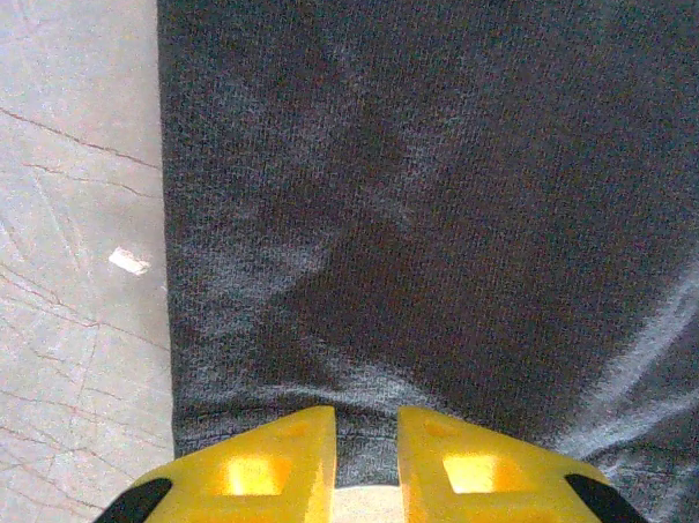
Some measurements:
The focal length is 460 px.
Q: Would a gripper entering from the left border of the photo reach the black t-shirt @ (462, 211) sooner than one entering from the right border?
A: no
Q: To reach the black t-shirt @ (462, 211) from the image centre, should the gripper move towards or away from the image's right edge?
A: towards
